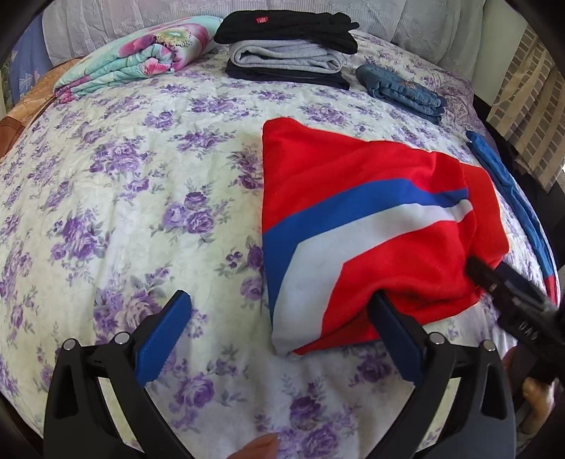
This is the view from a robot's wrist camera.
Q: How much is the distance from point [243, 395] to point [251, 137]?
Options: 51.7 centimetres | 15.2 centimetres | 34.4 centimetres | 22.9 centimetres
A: 22.9 centimetres
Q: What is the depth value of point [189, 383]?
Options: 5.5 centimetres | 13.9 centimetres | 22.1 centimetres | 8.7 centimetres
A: 8.7 centimetres
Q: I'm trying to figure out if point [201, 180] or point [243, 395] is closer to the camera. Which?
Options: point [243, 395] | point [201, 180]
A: point [243, 395]
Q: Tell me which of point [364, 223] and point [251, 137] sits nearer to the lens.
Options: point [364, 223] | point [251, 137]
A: point [364, 223]
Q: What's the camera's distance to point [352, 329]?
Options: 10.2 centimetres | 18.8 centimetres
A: 10.2 centimetres
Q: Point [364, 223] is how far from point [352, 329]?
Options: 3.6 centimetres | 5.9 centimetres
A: 5.9 centimetres
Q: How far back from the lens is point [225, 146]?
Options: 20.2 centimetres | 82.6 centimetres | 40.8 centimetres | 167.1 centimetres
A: 20.2 centimetres
